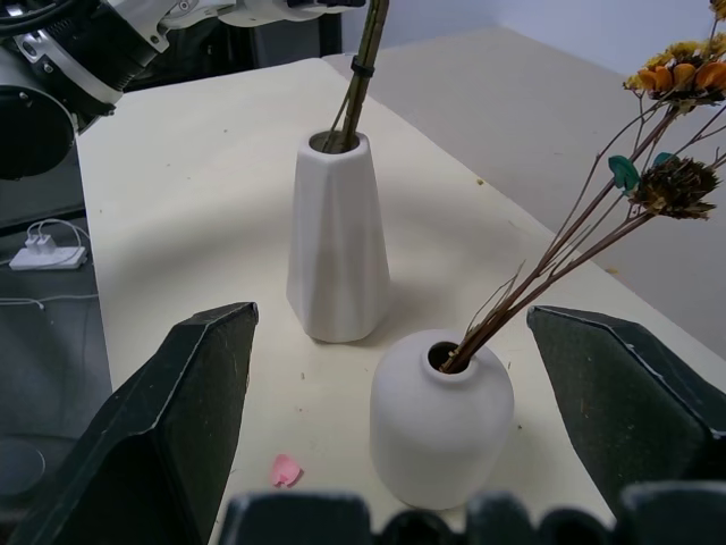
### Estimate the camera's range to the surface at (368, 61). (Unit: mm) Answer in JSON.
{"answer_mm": 233}

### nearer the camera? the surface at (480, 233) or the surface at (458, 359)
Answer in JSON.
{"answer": "surface at (458, 359)"}

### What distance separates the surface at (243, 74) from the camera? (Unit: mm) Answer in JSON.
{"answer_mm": 730}

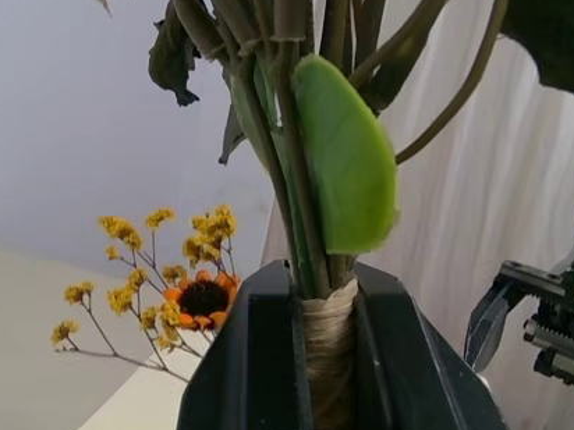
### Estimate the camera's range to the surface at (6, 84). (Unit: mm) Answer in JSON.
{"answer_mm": 818}

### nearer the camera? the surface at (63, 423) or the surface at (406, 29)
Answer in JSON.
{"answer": "surface at (406, 29)"}

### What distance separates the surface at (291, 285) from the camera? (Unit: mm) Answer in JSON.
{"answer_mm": 79}

